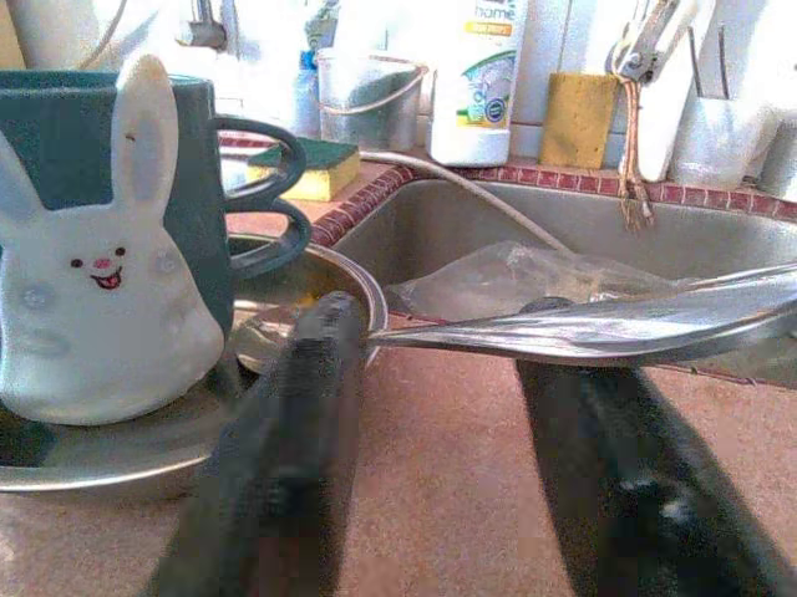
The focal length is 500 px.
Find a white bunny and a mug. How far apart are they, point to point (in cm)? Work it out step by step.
White bunny: pixel (112, 332), depth ~ 12.6 cm
Mug: pixel (120, 273), depth ~ 12.0 cm
Difference across the image ~ 1.6 cm
Depth difference = 12.6 - 12.0 = 0.6 cm
Straight-line distance = sqrt(difference across the image**2 + depth difference**2) = sqrt(1.6**2 + 0.6**2) = 1.7 cm
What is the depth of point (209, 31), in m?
0.579
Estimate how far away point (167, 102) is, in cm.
11.7
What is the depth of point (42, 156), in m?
0.103
